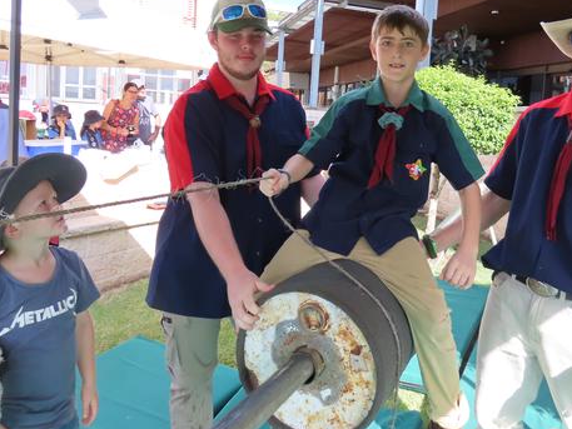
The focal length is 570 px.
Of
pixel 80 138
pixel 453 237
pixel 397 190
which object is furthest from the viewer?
pixel 80 138

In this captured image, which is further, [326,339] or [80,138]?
[80,138]

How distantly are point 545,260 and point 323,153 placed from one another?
0.90 m

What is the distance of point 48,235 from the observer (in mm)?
1731

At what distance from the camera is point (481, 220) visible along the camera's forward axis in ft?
7.10

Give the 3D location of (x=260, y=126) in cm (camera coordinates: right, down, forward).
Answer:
(-9, -32, 208)

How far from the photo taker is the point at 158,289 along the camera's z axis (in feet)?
6.94

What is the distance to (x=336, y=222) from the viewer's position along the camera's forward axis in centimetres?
188

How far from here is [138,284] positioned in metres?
6.16

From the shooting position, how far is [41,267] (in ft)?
6.03

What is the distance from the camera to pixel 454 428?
1.99 meters

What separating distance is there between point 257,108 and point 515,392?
1531 mm

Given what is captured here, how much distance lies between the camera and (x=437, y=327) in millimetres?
1839

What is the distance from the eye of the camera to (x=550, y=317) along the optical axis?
2.02m

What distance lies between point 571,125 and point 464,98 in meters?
5.67

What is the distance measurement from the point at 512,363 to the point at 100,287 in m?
4.53

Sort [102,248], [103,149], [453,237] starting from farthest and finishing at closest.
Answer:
[103,149]
[102,248]
[453,237]

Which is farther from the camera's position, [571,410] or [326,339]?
[571,410]

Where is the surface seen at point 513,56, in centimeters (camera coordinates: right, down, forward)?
(578, -401, 1399)

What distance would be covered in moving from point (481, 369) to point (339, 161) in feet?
3.59

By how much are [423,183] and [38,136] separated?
520 inches

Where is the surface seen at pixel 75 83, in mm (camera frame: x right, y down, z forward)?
(-10048, -6308, 27882)

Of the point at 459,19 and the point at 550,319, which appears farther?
the point at 459,19
